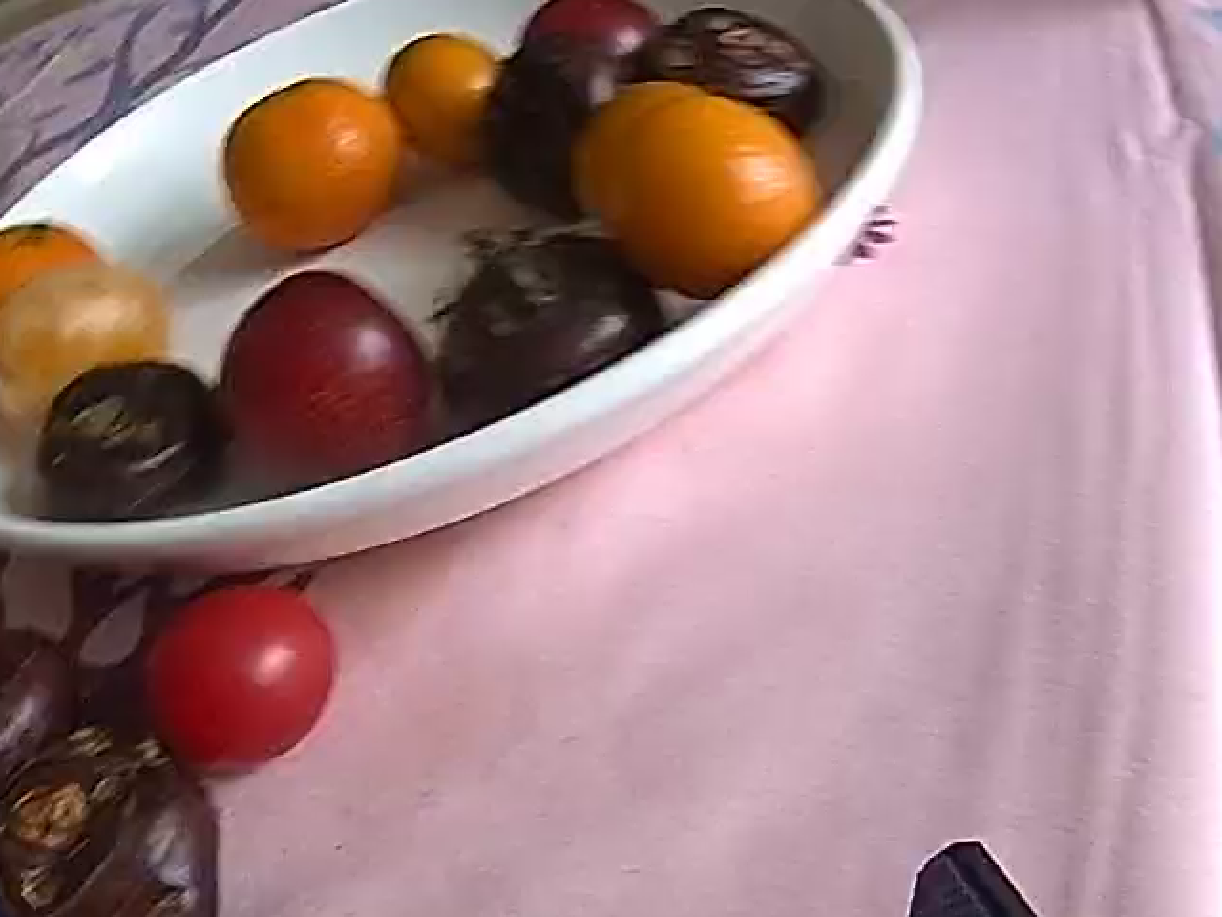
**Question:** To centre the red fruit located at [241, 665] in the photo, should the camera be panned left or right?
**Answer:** left

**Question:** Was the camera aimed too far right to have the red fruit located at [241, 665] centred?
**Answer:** yes

